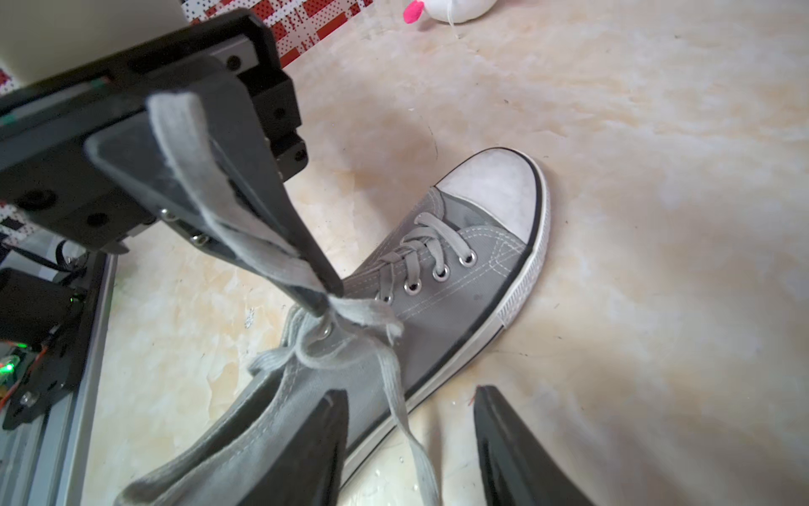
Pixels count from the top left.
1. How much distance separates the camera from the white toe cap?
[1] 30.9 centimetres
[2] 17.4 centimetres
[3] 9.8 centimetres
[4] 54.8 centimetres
[2]
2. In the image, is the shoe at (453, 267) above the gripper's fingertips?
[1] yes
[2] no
[1]
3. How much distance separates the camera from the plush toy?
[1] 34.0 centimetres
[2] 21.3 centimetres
[1]
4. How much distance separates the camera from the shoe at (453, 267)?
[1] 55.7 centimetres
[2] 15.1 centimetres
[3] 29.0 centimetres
[2]
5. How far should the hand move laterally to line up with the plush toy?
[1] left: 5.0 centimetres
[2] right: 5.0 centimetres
[2]
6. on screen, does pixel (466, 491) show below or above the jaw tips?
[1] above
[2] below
[2]
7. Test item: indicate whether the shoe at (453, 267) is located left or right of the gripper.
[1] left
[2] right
[2]
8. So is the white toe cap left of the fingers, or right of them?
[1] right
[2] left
[1]
